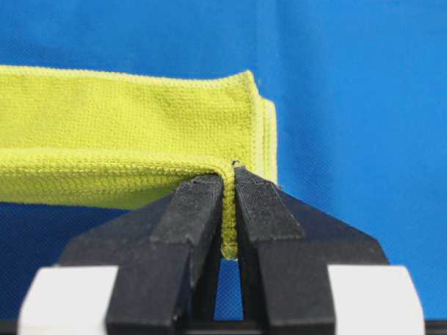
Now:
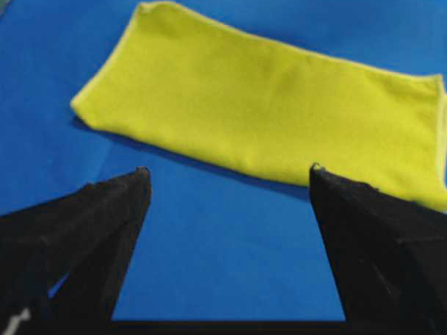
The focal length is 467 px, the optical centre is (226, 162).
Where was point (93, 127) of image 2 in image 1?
out of view
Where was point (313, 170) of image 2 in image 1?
on the gripper
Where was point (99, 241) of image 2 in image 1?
on the gripper
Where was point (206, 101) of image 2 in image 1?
out of view
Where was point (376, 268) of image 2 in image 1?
on the gripper
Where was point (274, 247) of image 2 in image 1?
out of view
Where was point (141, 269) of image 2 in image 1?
out of view
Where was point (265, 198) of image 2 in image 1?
out of view
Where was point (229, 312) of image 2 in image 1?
out of view
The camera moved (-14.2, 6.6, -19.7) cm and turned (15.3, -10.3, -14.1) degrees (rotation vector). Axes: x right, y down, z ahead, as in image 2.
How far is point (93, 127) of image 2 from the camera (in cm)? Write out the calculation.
In image 1: out of view, so can't triangulate
Depth by eye ≈ 37.5 cm
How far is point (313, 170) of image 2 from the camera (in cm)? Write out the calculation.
In image 1: it moves with the camera, so can't triangulate
Depth by eye ≈ 15.9 cm
